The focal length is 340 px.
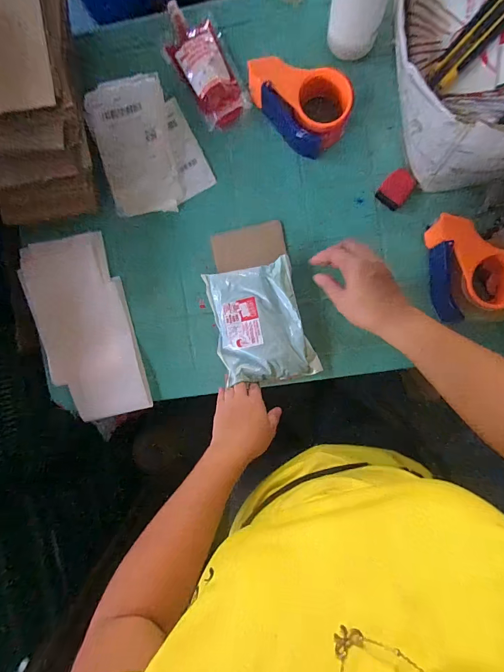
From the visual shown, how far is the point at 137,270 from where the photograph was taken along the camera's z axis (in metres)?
0.58

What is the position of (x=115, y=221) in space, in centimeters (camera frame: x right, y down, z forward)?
(-22.4, -18.7, 57.0)

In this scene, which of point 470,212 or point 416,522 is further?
point 470,212

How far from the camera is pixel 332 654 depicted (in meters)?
0.16

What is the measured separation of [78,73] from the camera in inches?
21.50

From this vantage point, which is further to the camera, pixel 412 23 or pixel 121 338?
pixel 121 338

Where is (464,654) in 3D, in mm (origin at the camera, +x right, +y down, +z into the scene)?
(95, 143, 144)

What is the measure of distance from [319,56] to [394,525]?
2.137 ft

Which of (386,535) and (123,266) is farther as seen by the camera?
(123,266)

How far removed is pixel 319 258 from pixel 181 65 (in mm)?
385

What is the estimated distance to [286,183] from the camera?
1.806ft

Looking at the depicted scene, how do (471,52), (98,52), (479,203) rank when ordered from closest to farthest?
(471,52) < (479,203) < (98,52)

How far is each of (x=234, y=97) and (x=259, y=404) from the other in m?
0.47

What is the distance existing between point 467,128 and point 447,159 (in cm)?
5.6

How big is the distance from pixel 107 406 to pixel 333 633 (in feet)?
1.58

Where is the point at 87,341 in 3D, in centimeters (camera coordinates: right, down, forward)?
(-27.6, 1.0, 57.8)

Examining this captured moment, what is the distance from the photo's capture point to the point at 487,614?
153mm

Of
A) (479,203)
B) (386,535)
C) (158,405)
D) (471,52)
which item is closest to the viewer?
(386,535)

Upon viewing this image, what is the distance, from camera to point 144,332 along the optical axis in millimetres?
577

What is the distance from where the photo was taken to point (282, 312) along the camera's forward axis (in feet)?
1.71

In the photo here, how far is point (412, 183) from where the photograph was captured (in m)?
0.52

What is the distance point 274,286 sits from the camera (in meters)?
0.52

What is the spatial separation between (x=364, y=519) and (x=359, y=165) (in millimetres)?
501
